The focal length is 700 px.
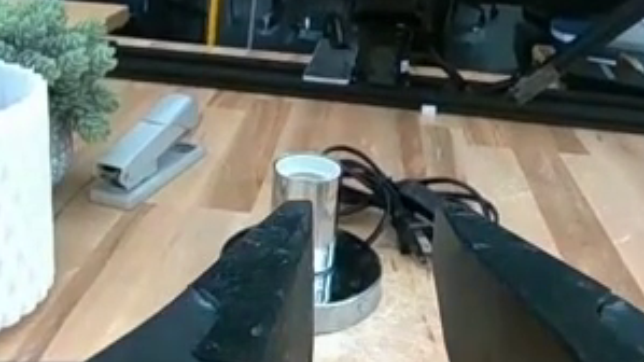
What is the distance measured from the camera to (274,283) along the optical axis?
0.08 metres

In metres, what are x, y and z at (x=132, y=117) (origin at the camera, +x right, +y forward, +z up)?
(-0.182, 0.659, 0.061)

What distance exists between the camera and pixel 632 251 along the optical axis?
506mm

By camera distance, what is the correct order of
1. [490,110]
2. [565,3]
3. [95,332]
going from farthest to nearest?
[565,3]
[490,110]
[95,332]

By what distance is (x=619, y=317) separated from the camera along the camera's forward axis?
7.0 centimetres

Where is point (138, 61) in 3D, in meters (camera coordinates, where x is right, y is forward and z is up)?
(-0.212, 0.788, 0.138)

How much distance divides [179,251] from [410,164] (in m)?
0.24

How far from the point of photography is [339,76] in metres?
0.76

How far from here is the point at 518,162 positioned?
0.64 metres

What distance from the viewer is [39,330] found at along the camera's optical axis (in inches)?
14.46

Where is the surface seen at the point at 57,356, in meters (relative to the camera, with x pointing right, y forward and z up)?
(-0.133, 0.352, -0.087)

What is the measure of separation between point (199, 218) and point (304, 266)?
1.360ft

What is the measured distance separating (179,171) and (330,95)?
0.25 m

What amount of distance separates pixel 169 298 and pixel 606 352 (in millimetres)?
361

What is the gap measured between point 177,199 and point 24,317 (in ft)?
0.53

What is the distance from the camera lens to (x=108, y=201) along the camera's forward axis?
0.50m

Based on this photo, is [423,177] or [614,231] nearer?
[614,231]

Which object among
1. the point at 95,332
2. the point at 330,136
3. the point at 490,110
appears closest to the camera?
the point at 95,332

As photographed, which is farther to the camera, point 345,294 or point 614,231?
point 614,231

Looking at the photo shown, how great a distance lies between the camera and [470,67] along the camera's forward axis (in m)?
0.94

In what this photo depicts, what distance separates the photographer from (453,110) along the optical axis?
2.456 ft

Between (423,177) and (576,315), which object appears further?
(423,177)
